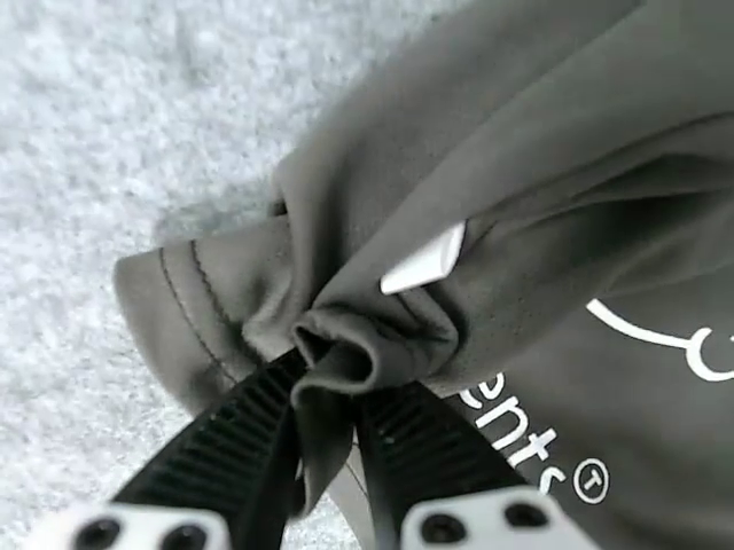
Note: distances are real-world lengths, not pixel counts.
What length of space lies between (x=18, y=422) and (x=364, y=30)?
0.150m

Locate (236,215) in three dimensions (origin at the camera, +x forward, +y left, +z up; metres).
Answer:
(0.130, 0.029, 0.014)

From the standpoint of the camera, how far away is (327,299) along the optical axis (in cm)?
12.2

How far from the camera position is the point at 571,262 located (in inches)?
4.94

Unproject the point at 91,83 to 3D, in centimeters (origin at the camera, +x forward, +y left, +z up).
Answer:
(11.7, 5.9, 4.2)

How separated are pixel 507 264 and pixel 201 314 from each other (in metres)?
0.075

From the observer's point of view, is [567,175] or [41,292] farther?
[41,292]

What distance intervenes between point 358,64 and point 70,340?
0.352 ft

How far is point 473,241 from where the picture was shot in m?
0.121

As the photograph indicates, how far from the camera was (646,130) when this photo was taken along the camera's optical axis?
0.112 m

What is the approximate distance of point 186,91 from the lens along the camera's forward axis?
119 millimetres

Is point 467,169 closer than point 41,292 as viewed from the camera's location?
Yes

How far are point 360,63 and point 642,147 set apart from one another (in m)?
0.065

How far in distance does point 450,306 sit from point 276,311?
42 millimetres

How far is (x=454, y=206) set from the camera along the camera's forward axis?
11.5 centimetres

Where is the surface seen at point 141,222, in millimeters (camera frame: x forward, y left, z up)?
(130, 53, 12)

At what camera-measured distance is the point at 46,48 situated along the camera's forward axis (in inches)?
4.42

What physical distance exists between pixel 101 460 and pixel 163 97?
0.116 metres

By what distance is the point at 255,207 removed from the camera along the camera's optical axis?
0.129 metres

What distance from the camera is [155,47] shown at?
115 mm

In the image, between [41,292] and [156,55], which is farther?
[41,292]
